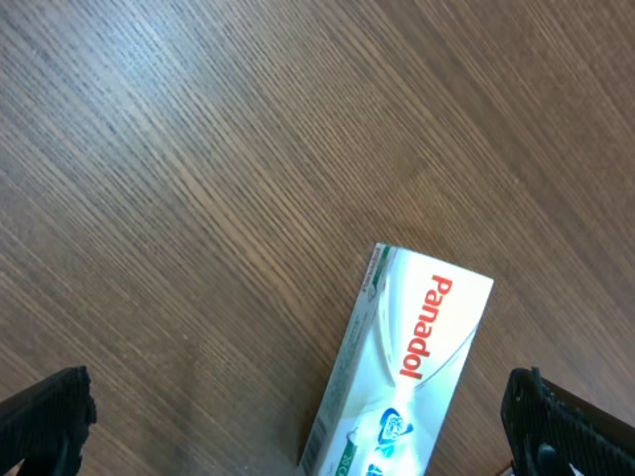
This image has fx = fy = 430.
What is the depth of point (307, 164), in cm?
20.0
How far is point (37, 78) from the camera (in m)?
0.177
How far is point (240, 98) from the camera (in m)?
0.192
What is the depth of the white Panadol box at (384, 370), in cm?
19.5
